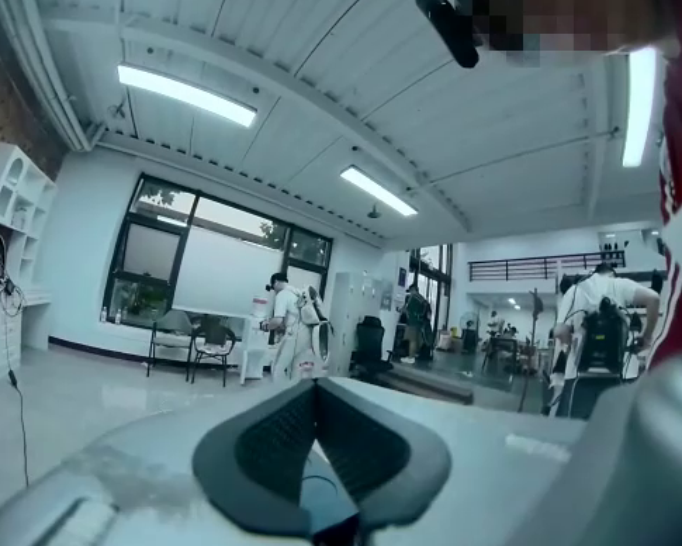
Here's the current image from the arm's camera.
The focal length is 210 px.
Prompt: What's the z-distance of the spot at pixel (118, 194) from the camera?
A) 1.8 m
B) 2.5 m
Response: A) 1.8 m

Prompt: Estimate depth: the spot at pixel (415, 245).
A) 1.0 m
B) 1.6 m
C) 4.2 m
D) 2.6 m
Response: C) 4.2 m

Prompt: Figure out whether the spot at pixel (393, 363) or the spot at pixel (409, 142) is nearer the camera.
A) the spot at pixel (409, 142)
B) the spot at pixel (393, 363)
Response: A) the spot at pixel (409, 142)

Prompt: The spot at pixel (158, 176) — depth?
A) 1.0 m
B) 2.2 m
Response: B) 2.2 m

